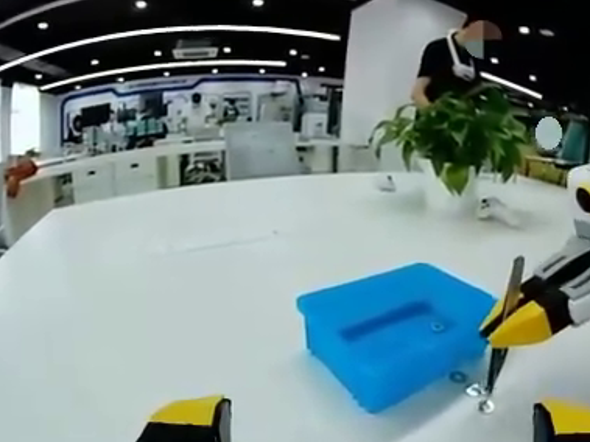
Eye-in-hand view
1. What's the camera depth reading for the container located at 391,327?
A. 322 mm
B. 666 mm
A
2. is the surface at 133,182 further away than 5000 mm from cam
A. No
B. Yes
A
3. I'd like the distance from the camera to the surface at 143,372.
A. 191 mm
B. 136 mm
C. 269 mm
C
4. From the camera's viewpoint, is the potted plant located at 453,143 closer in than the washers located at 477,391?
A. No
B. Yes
A
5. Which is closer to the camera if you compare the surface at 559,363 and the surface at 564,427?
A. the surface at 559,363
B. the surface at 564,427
B
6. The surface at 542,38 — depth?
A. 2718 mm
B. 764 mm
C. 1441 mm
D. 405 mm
A
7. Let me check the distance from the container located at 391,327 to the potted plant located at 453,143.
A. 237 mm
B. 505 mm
B
